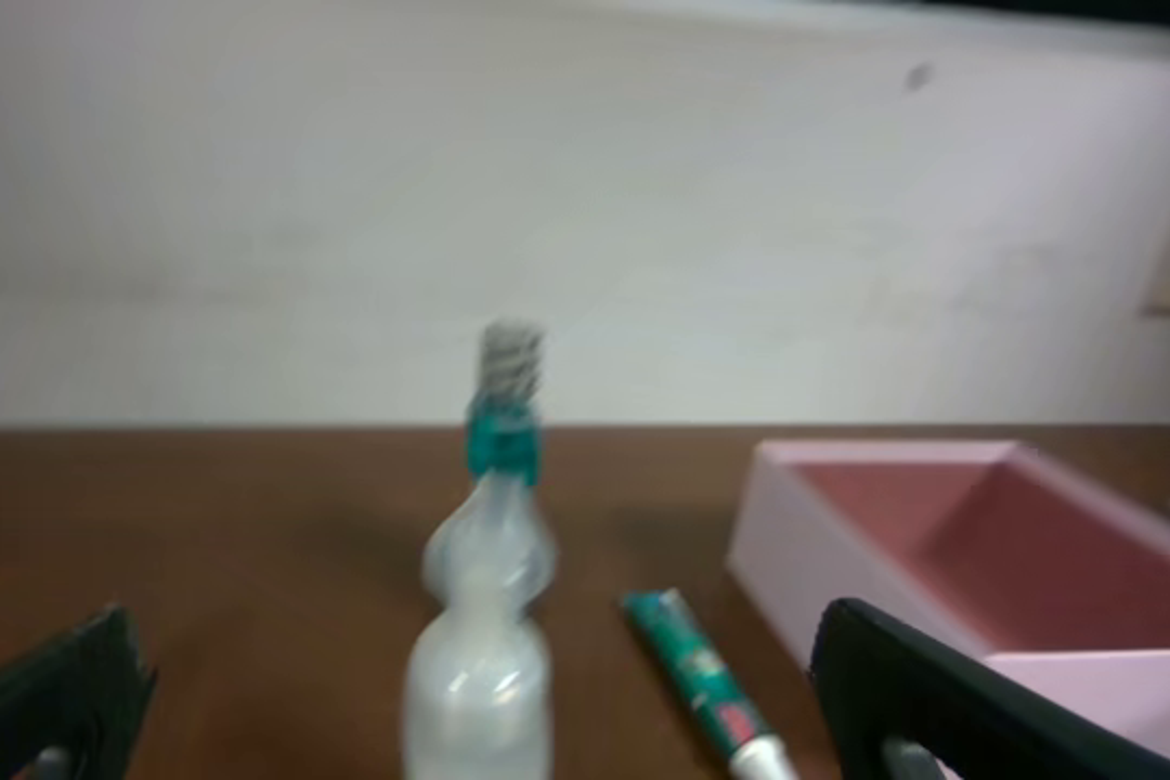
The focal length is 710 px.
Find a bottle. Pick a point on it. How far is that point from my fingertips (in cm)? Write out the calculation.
Where the fingertips would meet: at (480, 640), depth ≈ 9.5 cm
Bottle: at (477, 722), depth ≈ 19.8 cm
Ahead = object depth - fingertip depth = 19.8 - 9.5 = 10.3 cm
Right of the fingertips ≈ -0.2 cm
Down from the fingertips ≈ 6.0 cm
Total distance = √(ahead² + right² + down²) = √(10.3² + (-0.2)² + 6.0²) = 11.9 cm
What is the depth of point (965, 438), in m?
0.724
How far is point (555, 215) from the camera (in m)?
0.602
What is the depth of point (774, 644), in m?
0.414
